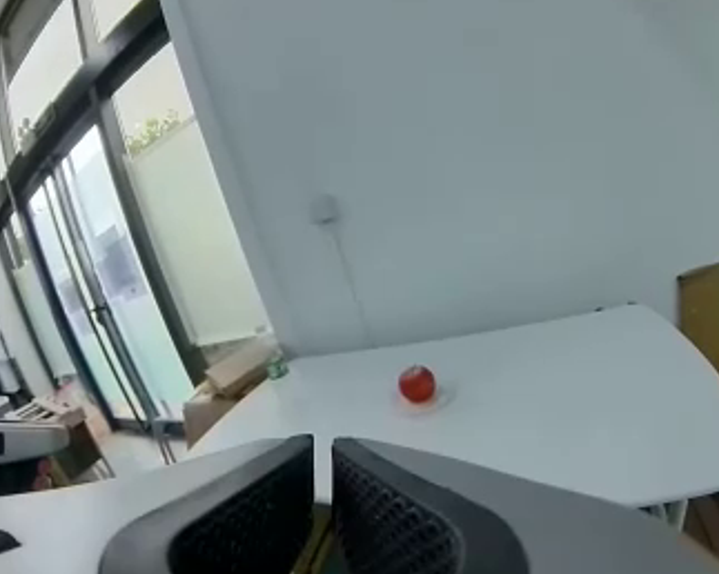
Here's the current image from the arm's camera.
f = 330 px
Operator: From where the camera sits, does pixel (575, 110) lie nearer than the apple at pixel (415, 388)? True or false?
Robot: false
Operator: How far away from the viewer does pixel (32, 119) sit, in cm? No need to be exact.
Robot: It's roughly 170 cm from the lens.
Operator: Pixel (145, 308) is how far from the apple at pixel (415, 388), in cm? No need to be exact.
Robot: The distance is about 183 cm.
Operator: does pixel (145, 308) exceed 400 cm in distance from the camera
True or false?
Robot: false
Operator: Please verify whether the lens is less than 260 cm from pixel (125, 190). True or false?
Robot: true
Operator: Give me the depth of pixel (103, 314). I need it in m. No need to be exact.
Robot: 1.94 m from the camera.
